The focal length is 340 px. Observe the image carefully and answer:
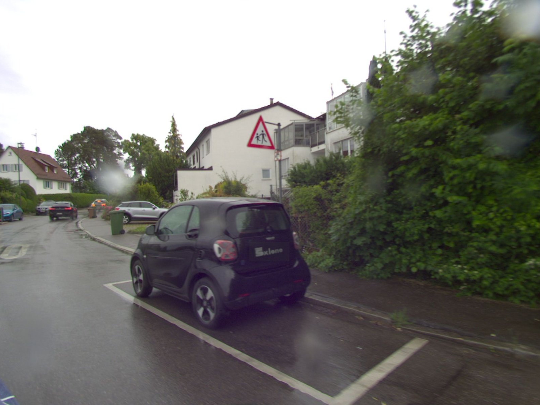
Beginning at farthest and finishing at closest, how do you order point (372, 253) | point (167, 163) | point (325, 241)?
point (167, 163) > point (325, 241) > point (372, 253)

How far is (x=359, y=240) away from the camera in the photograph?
588cm

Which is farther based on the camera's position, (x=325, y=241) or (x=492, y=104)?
(x=325, y=241)

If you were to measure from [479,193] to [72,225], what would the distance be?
27436 mm

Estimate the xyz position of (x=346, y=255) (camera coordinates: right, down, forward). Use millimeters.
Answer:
(1441, 986, 6503)

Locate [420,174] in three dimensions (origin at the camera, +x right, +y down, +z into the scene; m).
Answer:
(2.53, -0.47, 5.90)

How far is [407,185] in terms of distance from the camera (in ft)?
19.3

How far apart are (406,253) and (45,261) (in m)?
8.83

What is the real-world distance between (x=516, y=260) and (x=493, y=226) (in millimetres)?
551

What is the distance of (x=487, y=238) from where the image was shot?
15.5 feet

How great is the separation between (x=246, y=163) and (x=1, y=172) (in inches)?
1893

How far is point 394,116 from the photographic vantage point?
5.79 metres

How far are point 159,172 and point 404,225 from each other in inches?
1127

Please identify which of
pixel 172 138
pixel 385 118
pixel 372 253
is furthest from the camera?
pixel 172 138

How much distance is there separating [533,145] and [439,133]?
117cm

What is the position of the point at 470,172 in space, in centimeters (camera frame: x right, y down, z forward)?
(279, -41, 492)

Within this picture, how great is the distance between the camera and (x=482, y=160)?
15.3ft

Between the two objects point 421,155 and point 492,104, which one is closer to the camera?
point 492,104

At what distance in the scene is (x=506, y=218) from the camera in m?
4.81

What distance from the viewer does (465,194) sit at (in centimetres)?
517

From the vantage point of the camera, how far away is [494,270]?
4.94 meters

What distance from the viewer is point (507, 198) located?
4681mm

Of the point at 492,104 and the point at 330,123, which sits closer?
the point at 492,104
